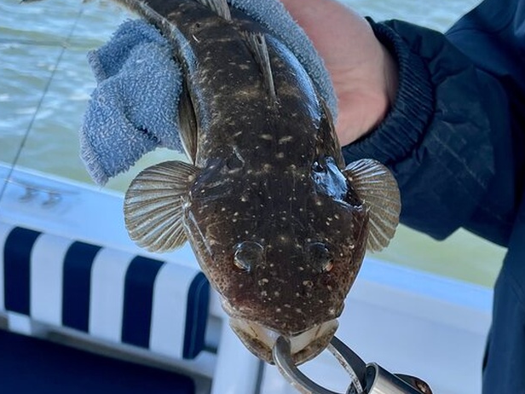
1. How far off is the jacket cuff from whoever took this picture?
0.805 m
